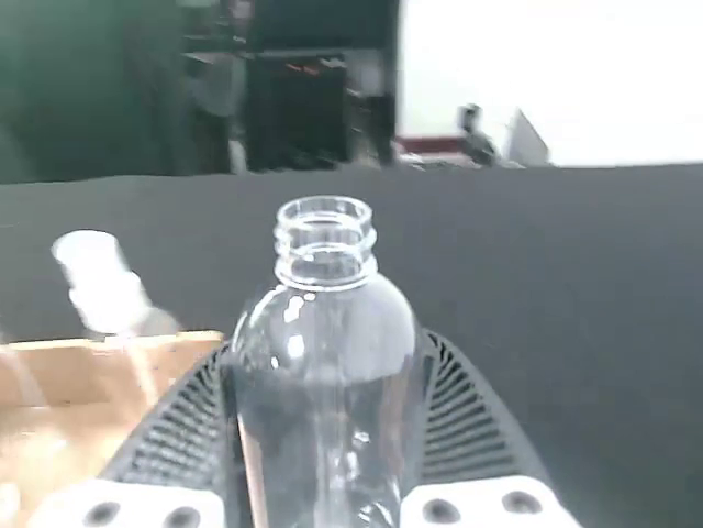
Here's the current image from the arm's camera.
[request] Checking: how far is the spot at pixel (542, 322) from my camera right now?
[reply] 0.317 m
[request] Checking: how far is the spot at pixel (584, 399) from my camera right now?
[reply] 0.280 m
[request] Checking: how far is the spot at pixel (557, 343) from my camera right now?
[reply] 0.306 m
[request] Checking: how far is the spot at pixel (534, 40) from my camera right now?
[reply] 1.421 m
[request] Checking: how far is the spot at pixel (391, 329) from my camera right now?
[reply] 0.108 m
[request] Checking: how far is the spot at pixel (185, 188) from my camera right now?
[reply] 0.430 m
